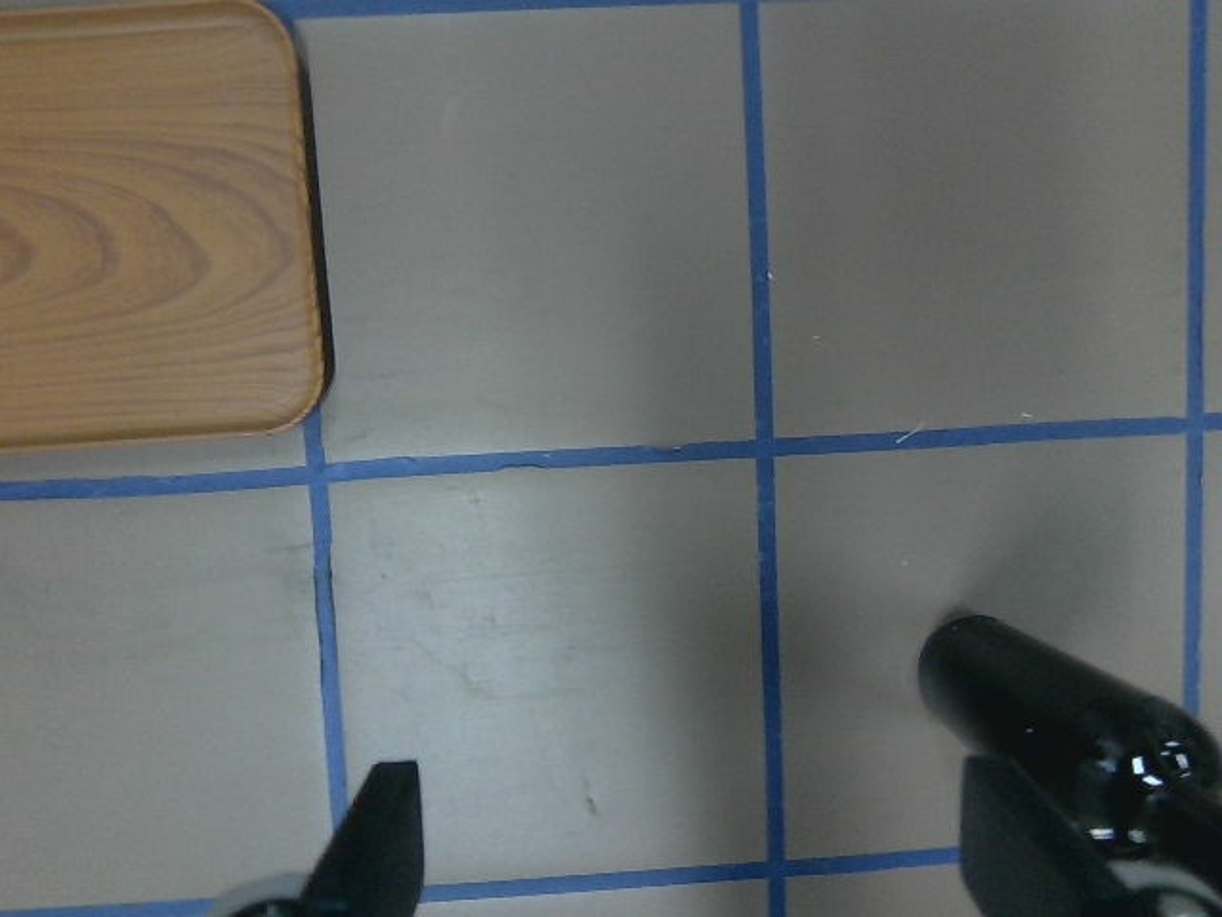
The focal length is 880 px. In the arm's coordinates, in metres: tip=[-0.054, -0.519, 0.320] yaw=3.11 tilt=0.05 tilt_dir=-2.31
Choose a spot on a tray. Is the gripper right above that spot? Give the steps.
Tray: pixel (163, 316)
Spot straight below the gripper: (620, 526)
Gap right in the image ≈ -0.239 m
Gap up in the image ≈ 0.116 m
Image right, in the arm's axes = (cos(yaw), sin(yaw)) = (cos(3.11), sin(3.11)) = (-1.000, 0.032)
Image up, in the arm's axes = (-sin(yaw), cos(yaw)) = (-0.032, -1.000)
Move = gap right × image right + gap up × image up = -0.239 × (-1.000, 0.032) + 0.116 × (-0.032, -1.000) = (0.235, -0.124) m
Target = tip + move = (-0.054, -0.519) + (0.235, -0.124) = (0.181, -0.643) m
Length of the move = √(0.235² + (-0.124)²) = 0.266 m
Lined up (within 0.02 m)? 0.266 ≥ 0.02, so no
